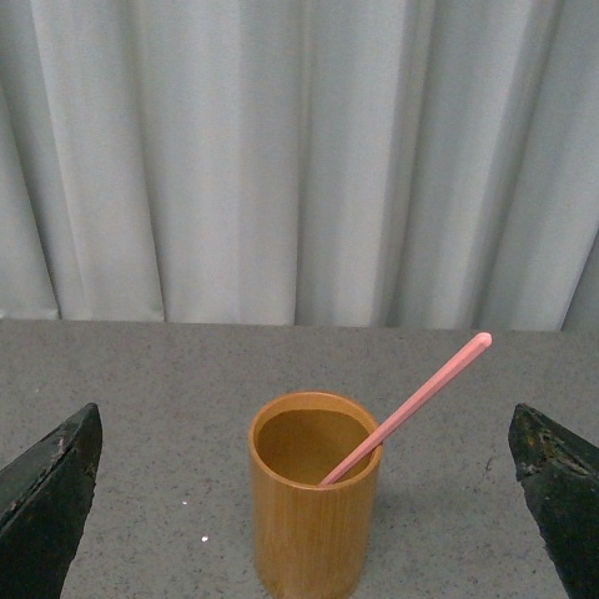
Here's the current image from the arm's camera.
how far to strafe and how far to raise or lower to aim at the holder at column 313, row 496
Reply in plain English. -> Shift 2.4 cm to the right and 16.2 cm down.
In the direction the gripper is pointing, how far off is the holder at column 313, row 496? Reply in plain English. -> Around 11.1 cm to go.
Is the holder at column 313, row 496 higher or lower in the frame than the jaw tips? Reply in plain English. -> In the frame, the holder at column 313, row 496 appears lower than the jaw tips.
